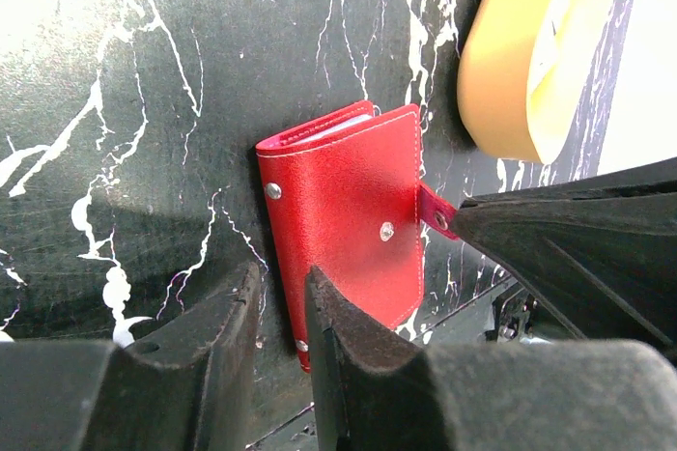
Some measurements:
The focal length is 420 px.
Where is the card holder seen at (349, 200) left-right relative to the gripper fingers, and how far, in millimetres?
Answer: right 27 millimetres
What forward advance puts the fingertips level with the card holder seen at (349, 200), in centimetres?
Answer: about 2.9 centimetres
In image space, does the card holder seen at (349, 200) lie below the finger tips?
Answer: no
